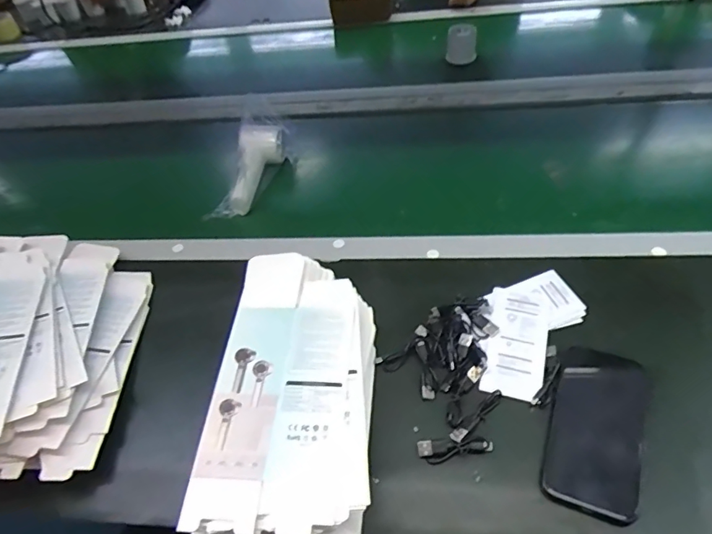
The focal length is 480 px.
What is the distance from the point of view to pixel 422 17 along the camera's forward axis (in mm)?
1104

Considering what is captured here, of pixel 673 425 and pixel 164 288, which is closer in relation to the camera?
pixel 673 425

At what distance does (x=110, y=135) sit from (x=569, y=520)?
2.902 ft

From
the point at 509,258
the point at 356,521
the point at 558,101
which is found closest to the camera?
the point at 356,521

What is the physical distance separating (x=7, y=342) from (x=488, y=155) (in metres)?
0.741

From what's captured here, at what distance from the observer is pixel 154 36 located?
3.859 ft

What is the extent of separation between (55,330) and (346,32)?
89.9cm

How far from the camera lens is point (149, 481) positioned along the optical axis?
440 mm

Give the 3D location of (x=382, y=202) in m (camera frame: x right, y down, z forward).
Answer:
(0.046, -0.114, 0.844)

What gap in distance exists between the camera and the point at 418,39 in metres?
1.122

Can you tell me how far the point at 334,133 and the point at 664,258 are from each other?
504mm

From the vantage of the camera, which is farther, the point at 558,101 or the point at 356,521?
the point at 558,101

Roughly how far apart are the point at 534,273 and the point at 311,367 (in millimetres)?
278

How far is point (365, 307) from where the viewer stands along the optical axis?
0.494 m

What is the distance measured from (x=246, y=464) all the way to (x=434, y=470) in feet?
0.536

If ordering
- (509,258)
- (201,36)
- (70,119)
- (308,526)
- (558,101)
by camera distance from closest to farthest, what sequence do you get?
(308,526)
(509,258)
(558,101)
(70,119)
(201,36)

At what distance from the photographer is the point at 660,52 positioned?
1.193 metres

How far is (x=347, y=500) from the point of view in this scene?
0.355 m

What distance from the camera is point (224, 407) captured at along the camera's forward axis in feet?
1.333

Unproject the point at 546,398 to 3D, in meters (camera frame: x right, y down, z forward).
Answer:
(0.177, 0.122, 0.447)

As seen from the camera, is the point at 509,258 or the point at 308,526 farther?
the point at 509,258

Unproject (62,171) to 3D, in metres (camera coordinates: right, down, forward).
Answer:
(-0.578, -0.187, 0.948)

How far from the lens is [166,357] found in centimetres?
52.6
